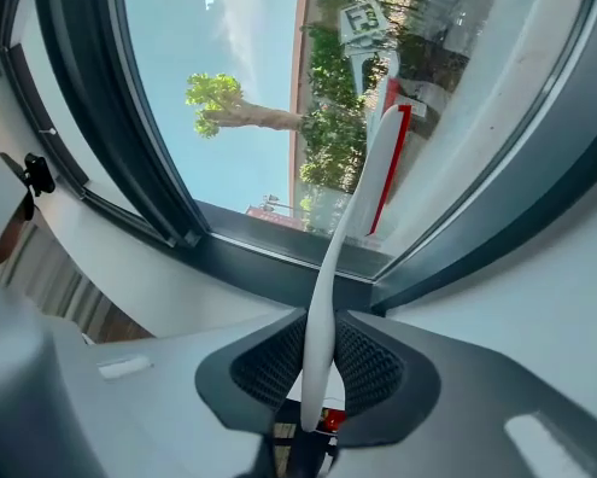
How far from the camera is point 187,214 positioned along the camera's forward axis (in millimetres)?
511

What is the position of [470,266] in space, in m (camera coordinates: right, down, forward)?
(0.231, 0.042, 0.183)

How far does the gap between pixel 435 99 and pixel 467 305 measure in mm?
281

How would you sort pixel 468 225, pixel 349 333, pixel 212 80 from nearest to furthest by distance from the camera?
pixel 349 333 < pixel 468 225 < pixel 212 80

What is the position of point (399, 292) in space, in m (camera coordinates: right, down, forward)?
(0.204, 0.114, 0.333)

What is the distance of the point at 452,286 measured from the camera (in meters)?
0.232

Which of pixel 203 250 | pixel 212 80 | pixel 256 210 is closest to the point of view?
pixel 212 80

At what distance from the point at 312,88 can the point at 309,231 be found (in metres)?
0.312

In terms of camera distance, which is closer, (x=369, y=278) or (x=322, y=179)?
(x=322, y=179)

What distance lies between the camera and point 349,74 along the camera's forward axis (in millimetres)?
150

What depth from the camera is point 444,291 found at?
250 millimetres

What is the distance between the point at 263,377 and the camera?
7.8cm

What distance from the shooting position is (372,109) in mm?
177

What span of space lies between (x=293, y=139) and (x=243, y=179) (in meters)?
0.164

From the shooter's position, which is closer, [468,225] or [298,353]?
[298,353]

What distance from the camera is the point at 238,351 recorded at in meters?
0.070

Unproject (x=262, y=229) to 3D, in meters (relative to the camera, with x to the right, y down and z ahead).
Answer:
(-0.102, -0.025, 0.517)

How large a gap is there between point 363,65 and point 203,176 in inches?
15.83

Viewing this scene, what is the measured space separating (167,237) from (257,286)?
0.328 metres

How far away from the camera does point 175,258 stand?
0.591m

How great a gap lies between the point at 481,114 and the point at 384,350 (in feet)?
0.828

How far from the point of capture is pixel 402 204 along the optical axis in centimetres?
27.9

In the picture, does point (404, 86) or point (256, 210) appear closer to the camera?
point (404, 86)
